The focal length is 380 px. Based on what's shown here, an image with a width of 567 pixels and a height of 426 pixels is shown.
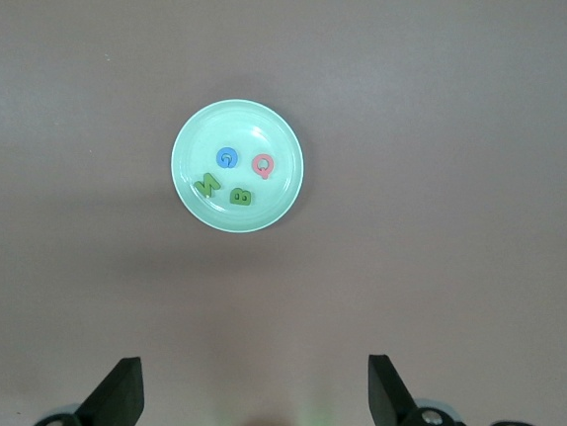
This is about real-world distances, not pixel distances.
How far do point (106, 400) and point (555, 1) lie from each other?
70.4 cm

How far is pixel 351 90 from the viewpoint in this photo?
1.873 ft

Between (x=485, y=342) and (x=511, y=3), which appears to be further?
(x=485, y=342)

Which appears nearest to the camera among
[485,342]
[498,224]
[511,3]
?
[511,3]

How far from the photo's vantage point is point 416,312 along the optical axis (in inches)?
25.20

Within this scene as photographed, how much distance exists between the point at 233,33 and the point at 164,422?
68.1 centimetres

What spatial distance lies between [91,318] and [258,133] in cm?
43.1

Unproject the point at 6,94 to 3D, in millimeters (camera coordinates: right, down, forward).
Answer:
(-424, -181, 581)

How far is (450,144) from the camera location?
22.97 inches

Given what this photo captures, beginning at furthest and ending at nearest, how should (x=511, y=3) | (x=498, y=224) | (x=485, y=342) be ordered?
(x=485, y=342)
(x=498, y=224)
(x=511, y=3)

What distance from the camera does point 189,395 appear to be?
68.2cm

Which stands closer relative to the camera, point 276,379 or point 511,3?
point 511,3

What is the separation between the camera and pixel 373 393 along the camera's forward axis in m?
0.140

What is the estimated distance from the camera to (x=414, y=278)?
62.8cm

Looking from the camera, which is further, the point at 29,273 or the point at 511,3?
the point at 29,273

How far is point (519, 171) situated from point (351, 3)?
1.172 feet

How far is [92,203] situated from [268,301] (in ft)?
1.081

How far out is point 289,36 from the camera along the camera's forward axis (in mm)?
557

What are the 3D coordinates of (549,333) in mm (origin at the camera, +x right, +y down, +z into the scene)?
(453, 206, 643)

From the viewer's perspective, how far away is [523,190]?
23.43 inches

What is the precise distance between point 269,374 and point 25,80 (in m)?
0.616

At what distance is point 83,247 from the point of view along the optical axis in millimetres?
629

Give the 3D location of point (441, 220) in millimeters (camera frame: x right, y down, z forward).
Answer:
(250, 13, 608)
